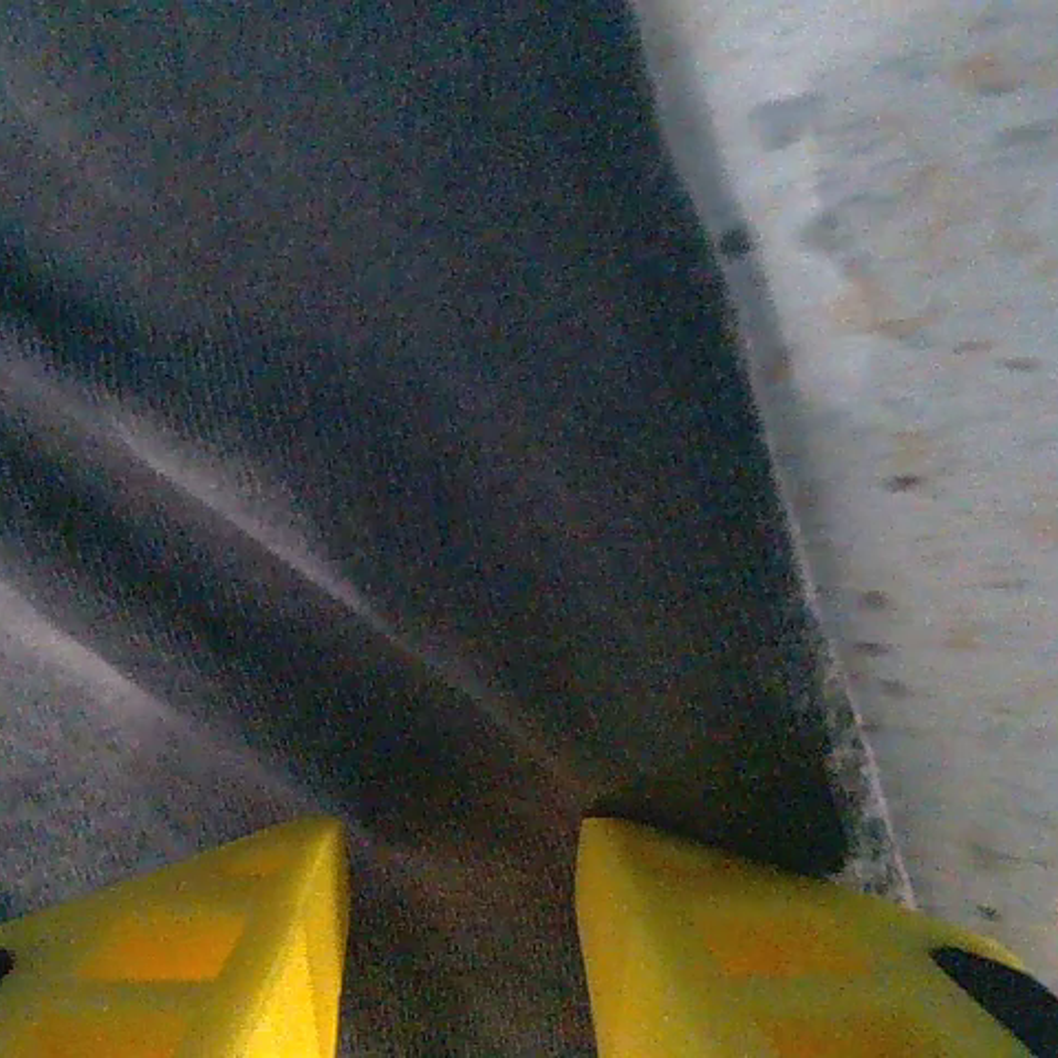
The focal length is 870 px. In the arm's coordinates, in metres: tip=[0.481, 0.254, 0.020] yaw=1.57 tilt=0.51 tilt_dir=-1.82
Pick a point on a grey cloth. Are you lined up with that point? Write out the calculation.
Grey cloth: at (254, 441)
Where the gripper would land: (481, 836)
Error right in the image ≈ -0.022 m
Error up in the image ≈ 0.044 m
Image right, in the arm's axes = (cos(yaw), sin(yaw)) = (cos(1.57), sin(1.57)) = (0.001, 1.000)
Image up, in the arm's axes = (-sin(yaw), cos(yaw)) = (-1.000, 0.001)
Move = error right * image right + error up * image up = -0.022 * (0.001, 1.000) + 0.044 * (-1.000, 0.001) = (-0.044, -0.022) m
Target = tip + move = (0.481, 0.254) + (-0.044, -0.022) = (0.437, 0.232) m
Length of the move = sqrt((-0.044)^2 + (-0.022)^2) = 0.049 m
Lined up (within 0.02 m)? 0.049 >= 0.02, so no
